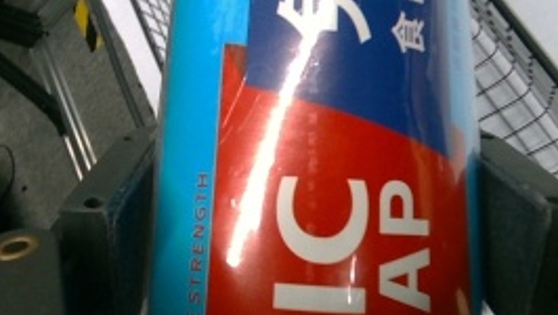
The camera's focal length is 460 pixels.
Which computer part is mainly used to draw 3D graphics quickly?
The graphics card (GPU)
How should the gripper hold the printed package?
Firmly but gently, without crushing it.
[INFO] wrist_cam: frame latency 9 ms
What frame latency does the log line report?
9 ms
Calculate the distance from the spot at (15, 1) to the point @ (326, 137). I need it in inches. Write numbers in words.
sixty-seven inches
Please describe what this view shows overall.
A shiny package with a red, dark blue and light blue label sits between two dark gripper jaws. The label has large white lettering, including some East Asian characters. Behind it are black wire mesh, white surfaces, a metal frame and a grey floor.
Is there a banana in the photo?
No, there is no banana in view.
